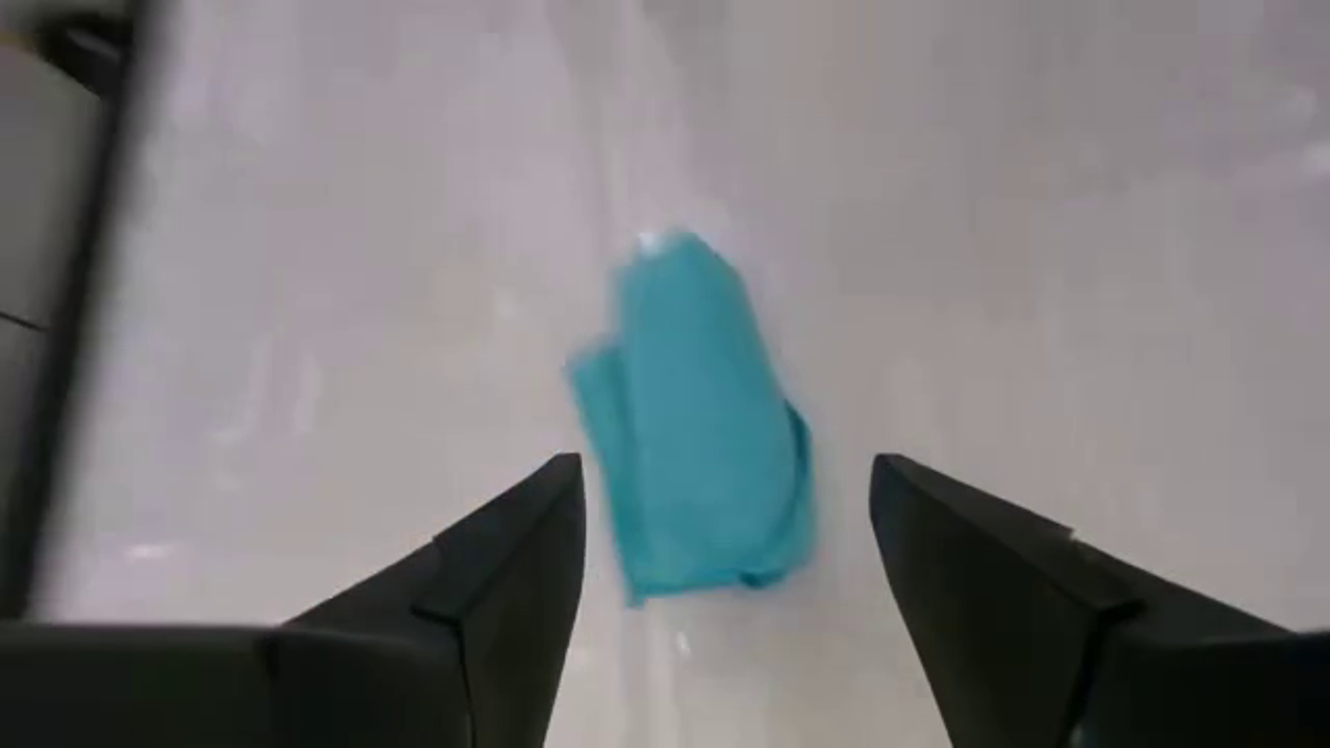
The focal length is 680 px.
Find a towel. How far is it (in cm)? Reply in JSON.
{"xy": [690, 418], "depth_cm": 28.9}
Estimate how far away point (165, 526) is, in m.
0.342
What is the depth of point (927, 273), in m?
0.312
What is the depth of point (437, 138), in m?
0.384
